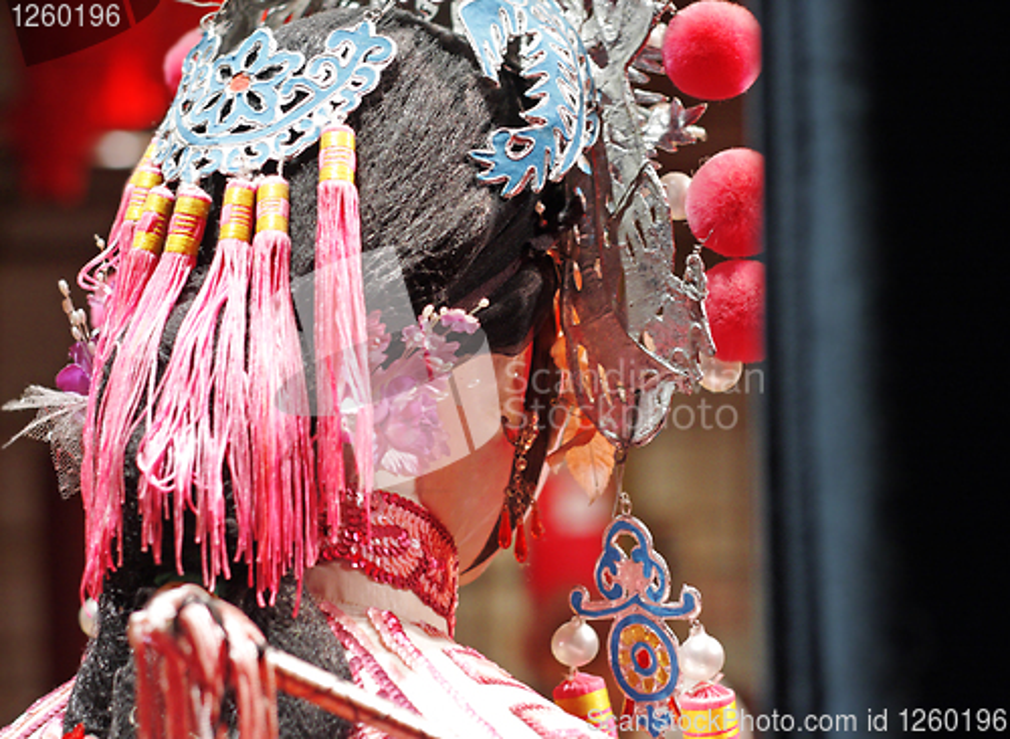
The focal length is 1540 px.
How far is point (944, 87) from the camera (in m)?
0.315
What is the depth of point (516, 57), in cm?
58.9
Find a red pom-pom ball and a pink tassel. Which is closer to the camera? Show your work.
Red pom-pom ball: pixel (728, 202), depth ≈ 64.0 cm
Pink tassel: pixel (277, 404), depth ≈ 52.5 cm
Comparison: 52.5 < 64.0
Answer: pink tassel
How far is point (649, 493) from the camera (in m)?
0.676
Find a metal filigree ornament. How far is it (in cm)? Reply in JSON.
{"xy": [263, 99], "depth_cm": 56.9}
